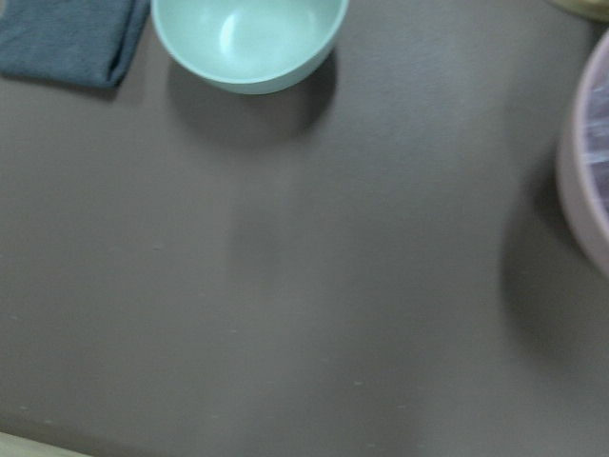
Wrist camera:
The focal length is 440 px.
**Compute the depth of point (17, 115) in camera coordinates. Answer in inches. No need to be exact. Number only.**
14

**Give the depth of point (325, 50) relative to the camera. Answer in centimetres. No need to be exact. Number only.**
29

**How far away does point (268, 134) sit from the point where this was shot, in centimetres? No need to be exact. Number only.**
33

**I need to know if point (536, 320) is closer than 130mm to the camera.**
no

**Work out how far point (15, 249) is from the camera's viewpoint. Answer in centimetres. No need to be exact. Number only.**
34

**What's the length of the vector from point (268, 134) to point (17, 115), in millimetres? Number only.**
213

